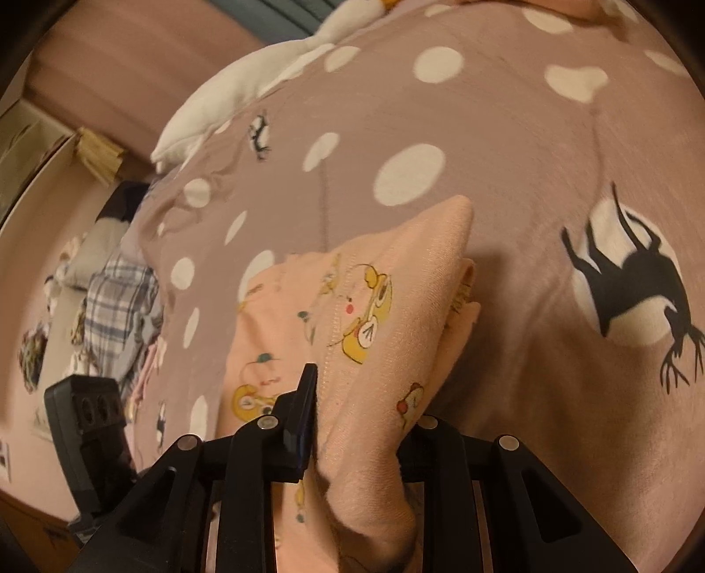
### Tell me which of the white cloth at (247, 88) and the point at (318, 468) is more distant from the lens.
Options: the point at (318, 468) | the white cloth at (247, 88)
the white cloth at (247, 88)

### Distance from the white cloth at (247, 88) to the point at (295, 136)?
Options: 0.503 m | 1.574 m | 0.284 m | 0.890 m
0.284 m

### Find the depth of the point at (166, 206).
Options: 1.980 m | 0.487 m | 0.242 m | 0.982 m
0.487 m

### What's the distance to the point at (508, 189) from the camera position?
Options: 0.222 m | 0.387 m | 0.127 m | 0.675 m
0.127 m

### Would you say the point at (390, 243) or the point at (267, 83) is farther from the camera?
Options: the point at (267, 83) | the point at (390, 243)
the point at (267, 83)

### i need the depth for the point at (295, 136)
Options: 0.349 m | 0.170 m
0.349 m

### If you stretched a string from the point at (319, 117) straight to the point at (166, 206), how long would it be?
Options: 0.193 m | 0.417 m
0.417 m

